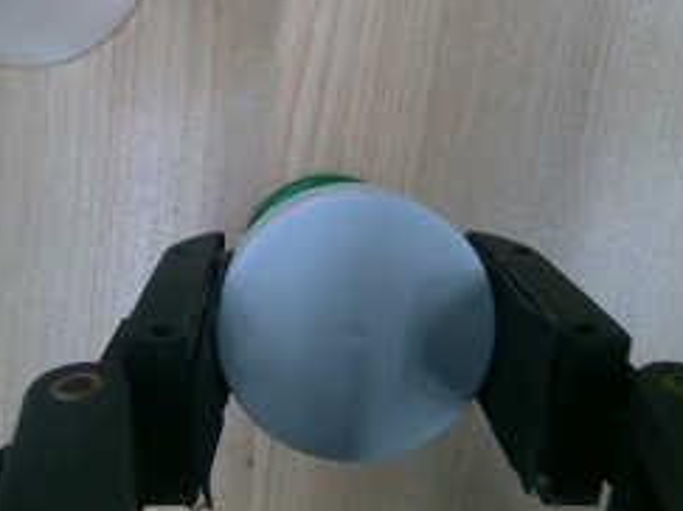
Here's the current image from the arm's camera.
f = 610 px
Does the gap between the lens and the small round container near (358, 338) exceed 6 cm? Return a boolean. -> true
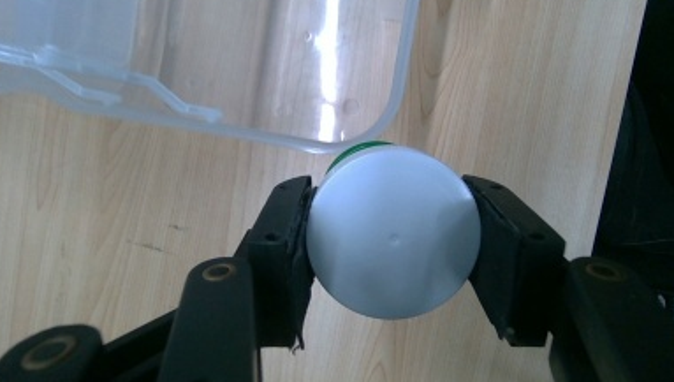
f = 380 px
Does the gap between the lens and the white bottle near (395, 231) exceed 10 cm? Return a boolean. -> false
